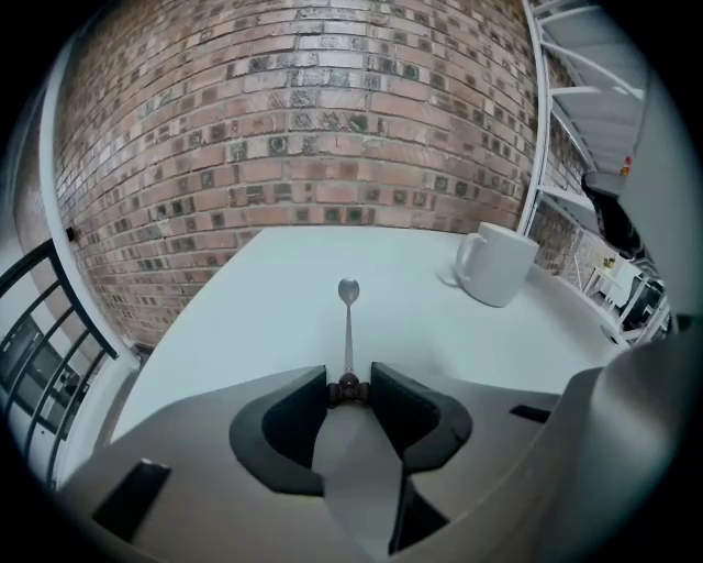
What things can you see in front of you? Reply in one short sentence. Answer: I can see a spoon held in my gripper, a white mug on a white table, a brick wall, a black railing and a white metal staircase.
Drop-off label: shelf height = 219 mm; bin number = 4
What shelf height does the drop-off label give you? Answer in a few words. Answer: 219 mm
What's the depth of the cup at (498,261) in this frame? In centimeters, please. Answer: 16
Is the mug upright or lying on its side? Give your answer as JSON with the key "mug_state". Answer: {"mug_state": "upright"}
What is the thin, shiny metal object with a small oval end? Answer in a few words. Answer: A metal spoon.
